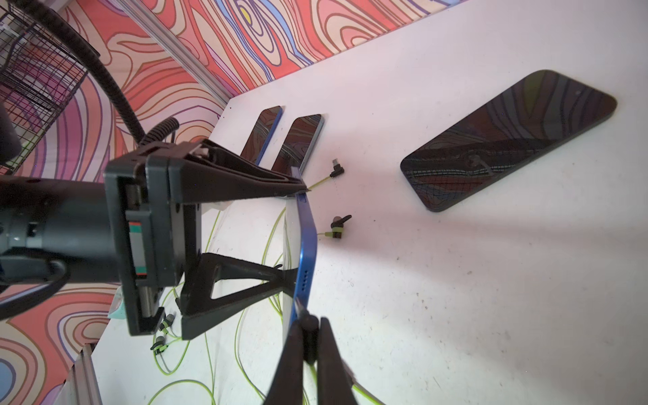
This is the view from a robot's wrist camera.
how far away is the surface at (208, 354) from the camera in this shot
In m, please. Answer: Roughly 0.302 metres.
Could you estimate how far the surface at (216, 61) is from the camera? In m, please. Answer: It's 0.666 metres away.
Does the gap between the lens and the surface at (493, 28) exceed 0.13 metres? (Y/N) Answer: Y
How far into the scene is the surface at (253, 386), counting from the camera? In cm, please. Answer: 24.6 centimetres or so.
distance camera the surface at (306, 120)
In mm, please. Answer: Its depth is about 401 millimetres.
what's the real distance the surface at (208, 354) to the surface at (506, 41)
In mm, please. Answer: I'd say 513 millimetres.
